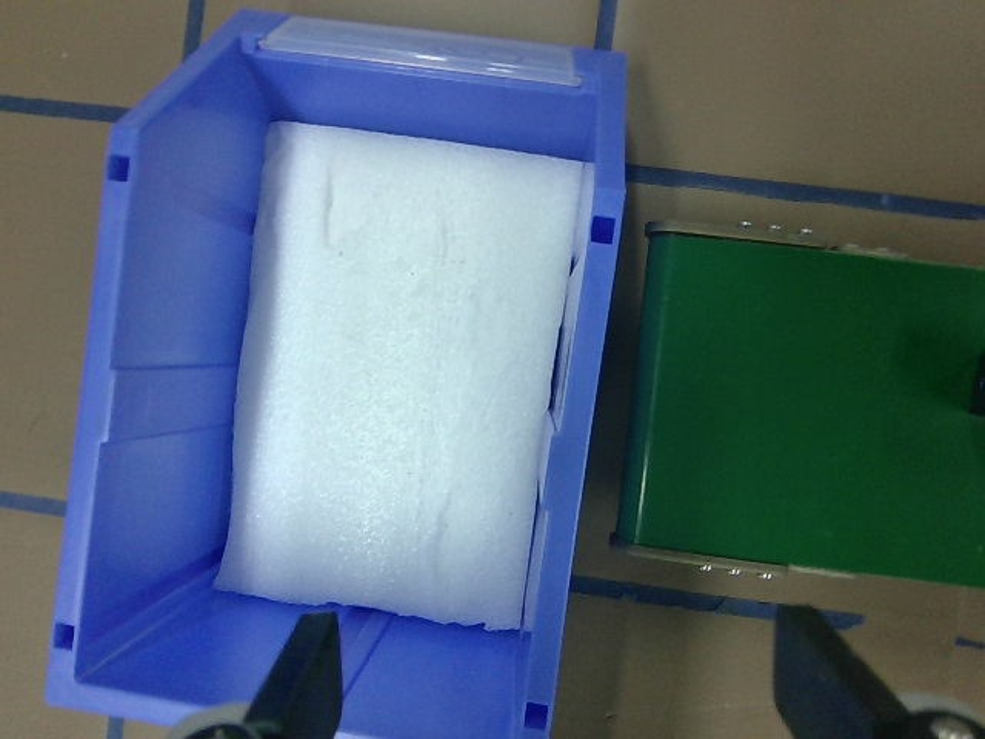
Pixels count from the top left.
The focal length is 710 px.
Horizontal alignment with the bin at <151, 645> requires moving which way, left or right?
left
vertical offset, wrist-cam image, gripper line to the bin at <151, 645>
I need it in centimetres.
down: 8.5
